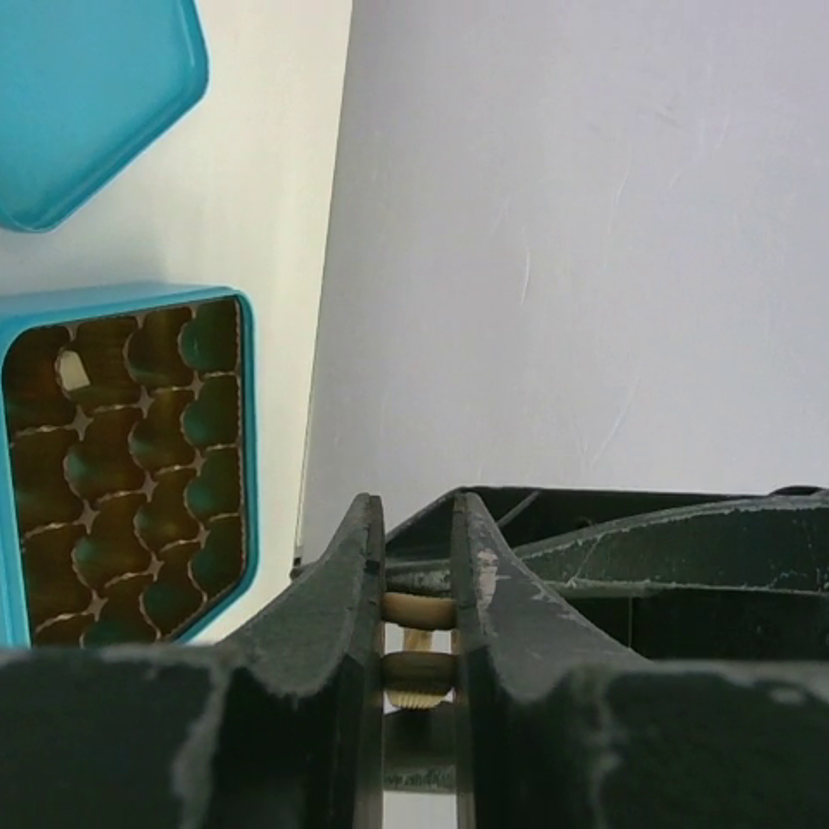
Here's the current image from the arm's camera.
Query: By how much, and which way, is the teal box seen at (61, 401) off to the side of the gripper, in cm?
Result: Left 15.6 cm.
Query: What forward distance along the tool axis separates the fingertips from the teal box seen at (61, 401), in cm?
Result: 12.8 cm.
